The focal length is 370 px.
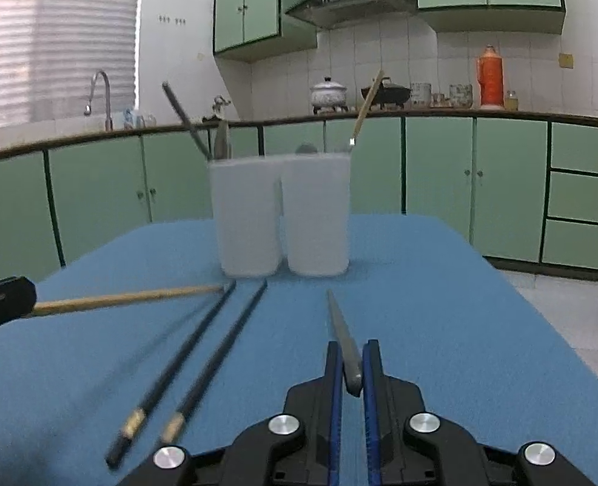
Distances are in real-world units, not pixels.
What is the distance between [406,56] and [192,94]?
57.75 inches

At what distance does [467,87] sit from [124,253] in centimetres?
172.4

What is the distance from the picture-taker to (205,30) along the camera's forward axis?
2.383m

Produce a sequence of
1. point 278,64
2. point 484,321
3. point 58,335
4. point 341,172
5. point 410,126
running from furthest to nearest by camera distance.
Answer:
point 278,64 > point 410,126 > point 341,172 > point 58,335 > point 484,321

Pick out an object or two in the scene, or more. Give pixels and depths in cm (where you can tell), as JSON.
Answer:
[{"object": "holders", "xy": [282, 216], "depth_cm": 39.0}, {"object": "grey metal chopstick", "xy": [342, 338]}]

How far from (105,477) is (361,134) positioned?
76.28 inches

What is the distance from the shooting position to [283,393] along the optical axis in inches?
7.88

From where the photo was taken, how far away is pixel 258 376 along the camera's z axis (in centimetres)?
21.8

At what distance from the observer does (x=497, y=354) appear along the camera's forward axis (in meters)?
0.210

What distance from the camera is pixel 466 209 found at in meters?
1.679

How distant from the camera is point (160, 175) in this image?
1.700 m

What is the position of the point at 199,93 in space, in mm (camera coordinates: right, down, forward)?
(-738, -1060, 2459)

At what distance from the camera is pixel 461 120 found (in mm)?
1575

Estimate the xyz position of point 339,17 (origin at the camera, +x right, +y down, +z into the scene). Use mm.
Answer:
(224, -1508, 2160)

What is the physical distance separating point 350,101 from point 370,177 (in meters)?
0.821

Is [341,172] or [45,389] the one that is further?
[341,172]

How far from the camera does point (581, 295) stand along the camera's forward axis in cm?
126.4

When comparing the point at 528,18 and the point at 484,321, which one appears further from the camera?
the point at 528,18
